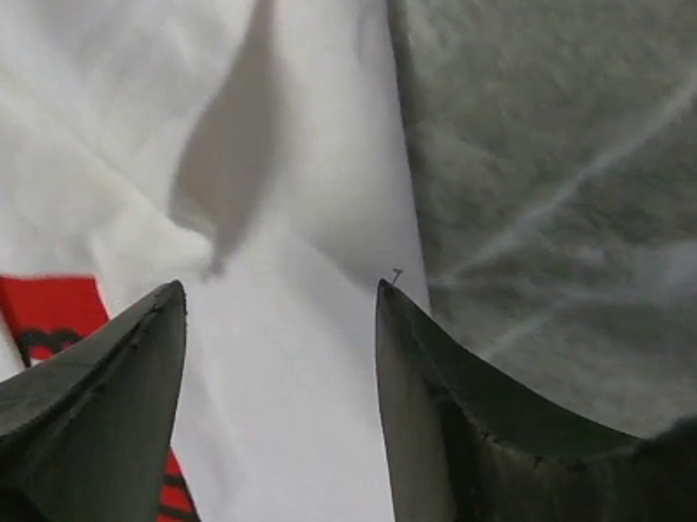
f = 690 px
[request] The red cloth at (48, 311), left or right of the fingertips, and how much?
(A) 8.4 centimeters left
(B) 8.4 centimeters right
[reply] A
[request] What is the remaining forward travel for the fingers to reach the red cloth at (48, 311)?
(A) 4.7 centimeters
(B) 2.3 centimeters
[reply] A
